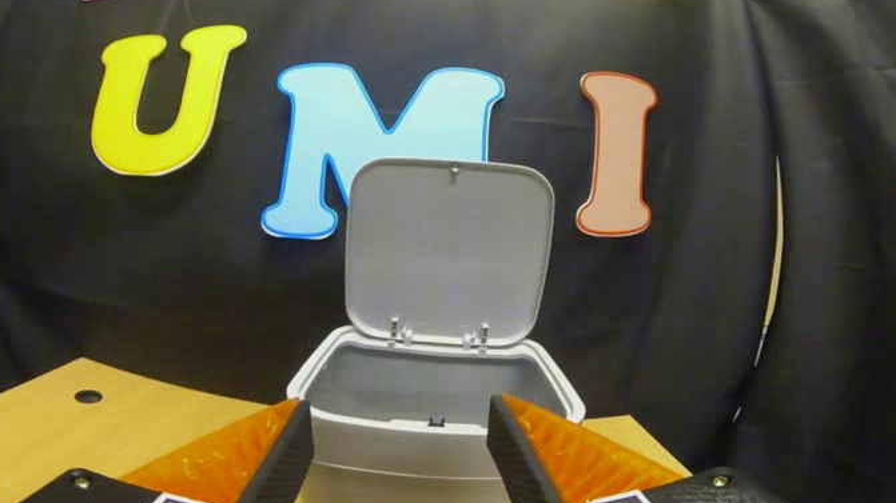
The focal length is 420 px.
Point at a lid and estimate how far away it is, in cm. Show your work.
Position in the image: (452, 218)
Endpoints: (346, 245), (547, 259)
Size in the image = √((547 - 346)² + (259 - 245)²) = 201 px
True size ≈ 19.2 cm
Depth = focal length × true size / size in the image = 420 × 19.2 / 201 = 40.1 cm
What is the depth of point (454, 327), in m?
0.402
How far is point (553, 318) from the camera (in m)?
0.654
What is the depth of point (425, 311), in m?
0.402
